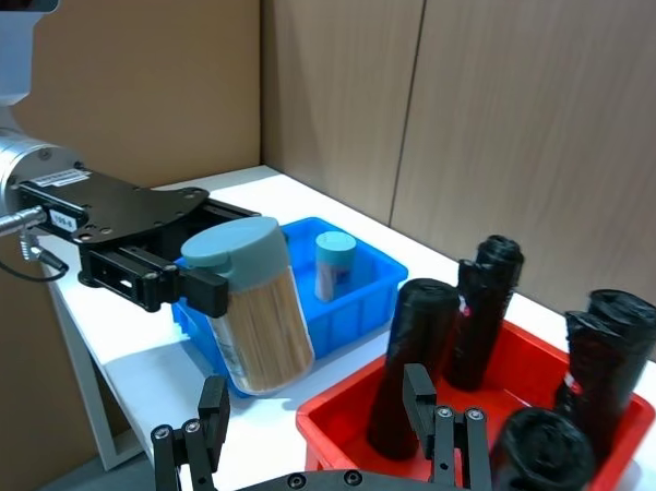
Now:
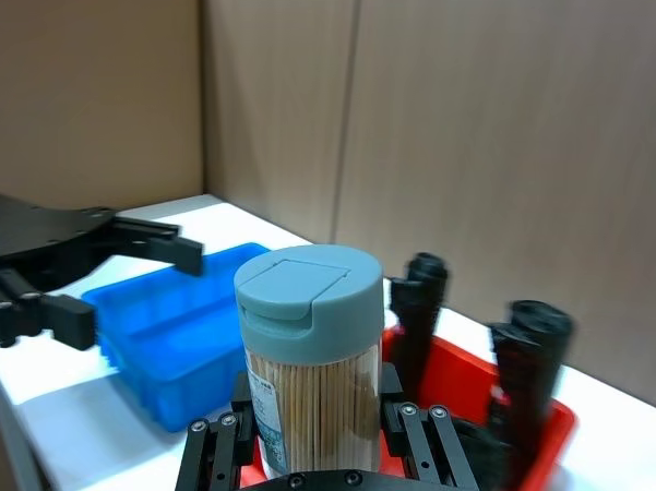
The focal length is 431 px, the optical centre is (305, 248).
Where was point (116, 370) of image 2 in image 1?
[187, 336]
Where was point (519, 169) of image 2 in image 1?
[601, 148]
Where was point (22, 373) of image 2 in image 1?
[104, 335]
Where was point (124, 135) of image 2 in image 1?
[188, 108]
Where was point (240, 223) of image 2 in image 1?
[298, 196]
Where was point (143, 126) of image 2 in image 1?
[206, 98]
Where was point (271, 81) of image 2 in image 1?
[334, 52]
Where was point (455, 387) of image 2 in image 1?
[521, 372]
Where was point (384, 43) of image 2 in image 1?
[458, 10]
